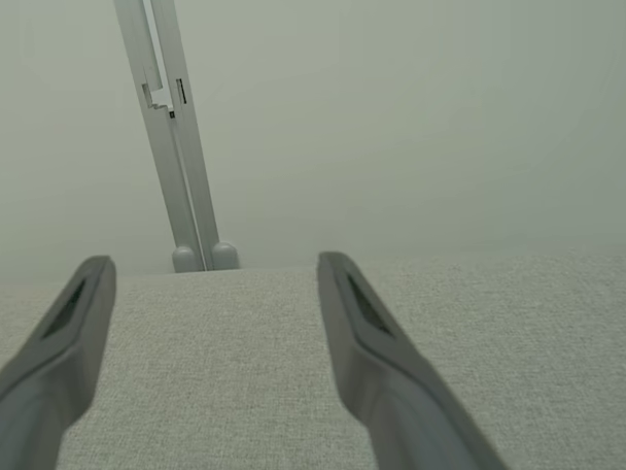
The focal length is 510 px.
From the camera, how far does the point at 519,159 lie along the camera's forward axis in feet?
2.467

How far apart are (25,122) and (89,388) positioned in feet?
2.534

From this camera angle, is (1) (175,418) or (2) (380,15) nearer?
(1) (175,418)

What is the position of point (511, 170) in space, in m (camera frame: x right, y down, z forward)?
(0.262, -0.088, 0.760)

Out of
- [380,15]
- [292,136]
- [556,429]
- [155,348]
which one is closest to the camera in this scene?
[556,429]

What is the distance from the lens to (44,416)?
69 millimetres

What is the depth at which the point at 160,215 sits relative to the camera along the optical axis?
0.786 meters

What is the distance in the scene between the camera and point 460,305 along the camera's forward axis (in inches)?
15.32

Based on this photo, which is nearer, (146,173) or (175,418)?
(175,418)

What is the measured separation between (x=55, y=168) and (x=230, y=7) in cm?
36.8

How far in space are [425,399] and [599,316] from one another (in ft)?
1.089

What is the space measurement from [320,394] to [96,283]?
0.770 ft

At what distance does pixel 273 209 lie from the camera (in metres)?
0.783

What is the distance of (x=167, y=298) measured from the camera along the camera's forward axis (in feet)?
1.403

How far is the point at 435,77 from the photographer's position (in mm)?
701

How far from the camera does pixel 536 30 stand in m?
0.679

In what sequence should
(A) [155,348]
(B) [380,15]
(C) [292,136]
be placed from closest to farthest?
(A) [155,348]
(B) [380,15]
(C) [292,136]

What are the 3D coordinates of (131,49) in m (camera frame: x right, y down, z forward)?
(-0.251, -0.261, 0.673)

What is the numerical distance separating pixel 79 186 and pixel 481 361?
653 mm

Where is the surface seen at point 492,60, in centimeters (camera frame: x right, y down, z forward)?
(22.0, -21.9, 69.4)

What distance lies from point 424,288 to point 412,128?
0.367 m

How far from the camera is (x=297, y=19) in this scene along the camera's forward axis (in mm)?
663
